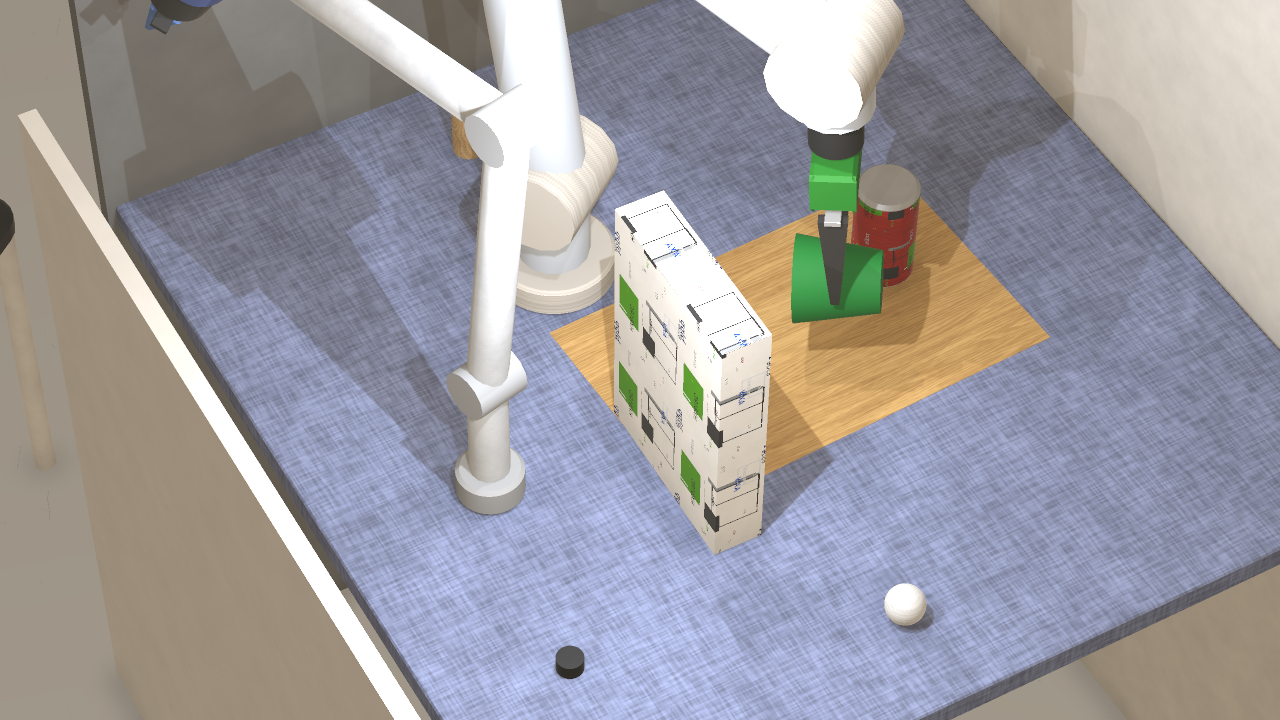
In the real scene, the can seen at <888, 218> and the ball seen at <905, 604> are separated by 1.4 ft, point to point.
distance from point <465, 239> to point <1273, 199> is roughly 2.7 ft
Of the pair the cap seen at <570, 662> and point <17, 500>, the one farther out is point <17, 500>.
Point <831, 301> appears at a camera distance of 11.0 ft.
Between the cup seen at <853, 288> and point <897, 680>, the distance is 1.3 ft.
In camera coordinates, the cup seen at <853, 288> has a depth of 11.1 ft.
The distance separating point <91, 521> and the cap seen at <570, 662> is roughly 3.1 ft.
